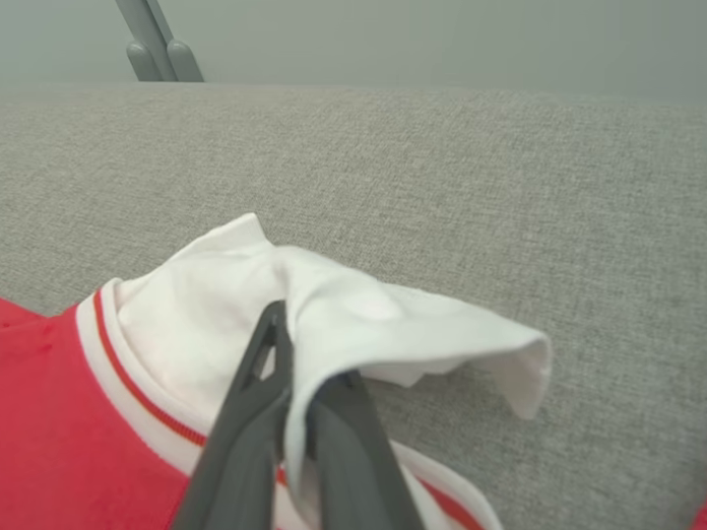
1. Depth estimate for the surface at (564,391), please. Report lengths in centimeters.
Approximately 13.0 centimeters
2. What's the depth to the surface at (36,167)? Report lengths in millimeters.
Approximately 245 millimeters
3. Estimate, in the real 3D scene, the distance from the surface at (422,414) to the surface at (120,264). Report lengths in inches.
Approximately 4.8 inches
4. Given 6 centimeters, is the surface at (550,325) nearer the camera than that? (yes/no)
No
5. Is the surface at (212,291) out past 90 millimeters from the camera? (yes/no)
Yes
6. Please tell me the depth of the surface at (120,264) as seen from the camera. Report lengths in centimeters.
Approximately 18.0 centimeters
